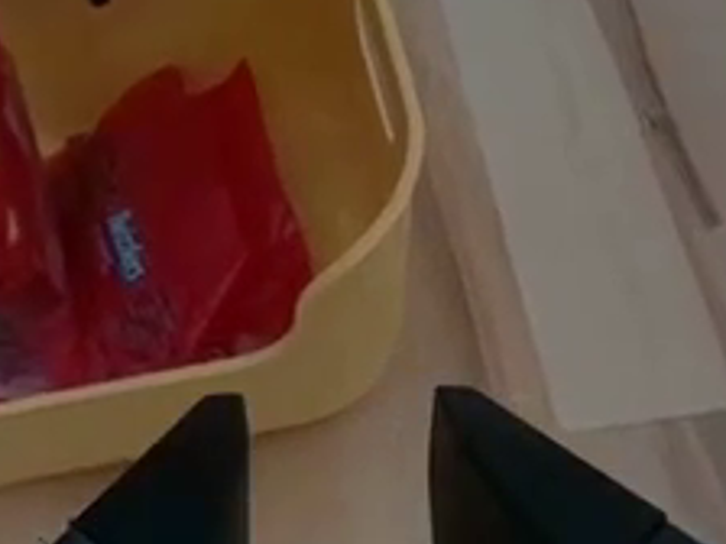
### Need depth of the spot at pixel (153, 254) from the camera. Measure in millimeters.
275 millimeters

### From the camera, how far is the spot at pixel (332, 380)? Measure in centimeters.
24.4 centimeters

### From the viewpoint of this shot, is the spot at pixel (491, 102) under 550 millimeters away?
Yes

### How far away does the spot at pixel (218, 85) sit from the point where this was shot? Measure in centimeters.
31.8 centimeters

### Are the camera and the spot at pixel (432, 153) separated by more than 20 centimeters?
Yes

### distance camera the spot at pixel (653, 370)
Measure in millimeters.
264 millimeters

